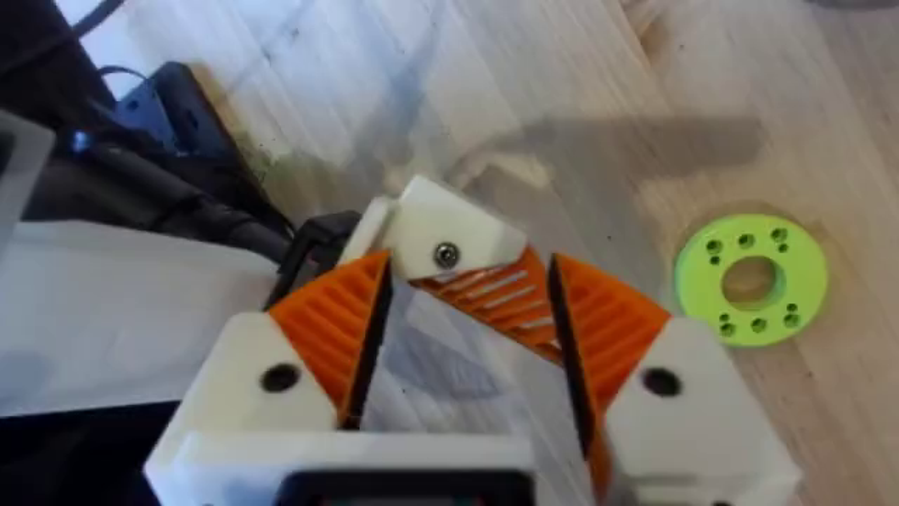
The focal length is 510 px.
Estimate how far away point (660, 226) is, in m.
0.350
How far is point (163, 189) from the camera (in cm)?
23.7
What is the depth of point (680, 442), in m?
0.094
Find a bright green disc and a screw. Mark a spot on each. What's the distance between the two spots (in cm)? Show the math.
Bright green disc: at (760, 322), depth ≈ 33.9 cm
Screw: at (447, 250), depth ≈ 20.2 cm
Difference in the image plane ≈ 21.1 cm
Depth difference = 33.9 - 20.2 = 13.7 cm
Distance = sqrt(difference in the image plane^2 + depth difference^2) = sqrt(21.1^2 + 13.7^2) = 25.2 cm
